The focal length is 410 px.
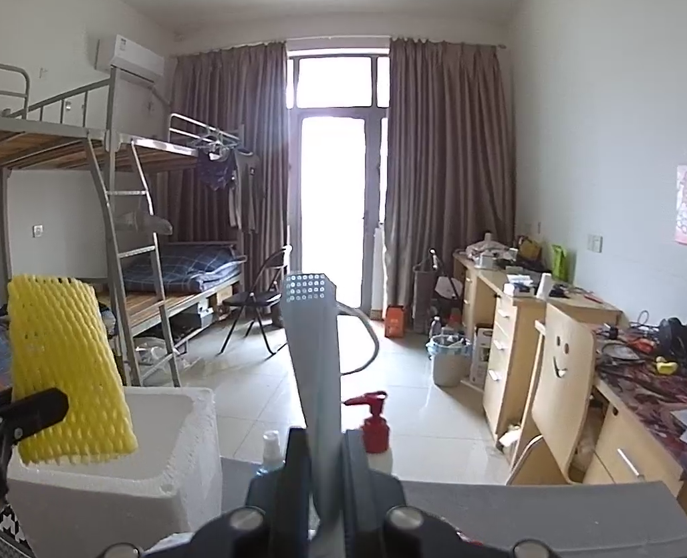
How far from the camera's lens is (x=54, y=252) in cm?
244.7

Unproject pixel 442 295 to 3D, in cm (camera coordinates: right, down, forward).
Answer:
(76.5, 11.4, 312.8)

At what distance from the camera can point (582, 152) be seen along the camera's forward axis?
2.075 m

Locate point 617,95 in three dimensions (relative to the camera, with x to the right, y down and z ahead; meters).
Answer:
(1.376, -0.975, 1.579)

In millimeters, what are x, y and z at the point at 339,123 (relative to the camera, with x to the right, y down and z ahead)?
(-29, -1526, 3809)

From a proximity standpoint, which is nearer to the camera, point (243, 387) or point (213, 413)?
point (213, 413)

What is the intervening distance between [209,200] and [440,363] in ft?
8.870

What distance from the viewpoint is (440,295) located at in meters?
3.134

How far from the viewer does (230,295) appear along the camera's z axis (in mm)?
3533

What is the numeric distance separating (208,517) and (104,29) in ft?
12.613

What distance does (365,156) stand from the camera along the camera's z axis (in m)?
3.817

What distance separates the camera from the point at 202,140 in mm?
2779

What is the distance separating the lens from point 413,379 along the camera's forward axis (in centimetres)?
262.3

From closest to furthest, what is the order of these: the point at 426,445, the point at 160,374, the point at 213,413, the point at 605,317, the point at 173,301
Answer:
the point at 213,413 < the point at 605,317 < the point at 426,445 < the point at 160,374 < the point at 173,301

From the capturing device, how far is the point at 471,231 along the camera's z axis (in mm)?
3657

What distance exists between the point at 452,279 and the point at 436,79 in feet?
6.201

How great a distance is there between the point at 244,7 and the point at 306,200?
2.107 metres

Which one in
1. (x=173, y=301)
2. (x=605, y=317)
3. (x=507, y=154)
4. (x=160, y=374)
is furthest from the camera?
(x=507, y=154)

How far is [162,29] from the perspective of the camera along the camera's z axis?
134.51 inches

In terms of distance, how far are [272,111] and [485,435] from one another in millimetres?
3291

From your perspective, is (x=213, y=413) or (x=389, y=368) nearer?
(x=213, y=413)

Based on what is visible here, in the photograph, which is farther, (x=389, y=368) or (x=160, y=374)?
(x=389, y=368)

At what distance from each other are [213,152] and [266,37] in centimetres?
165.4
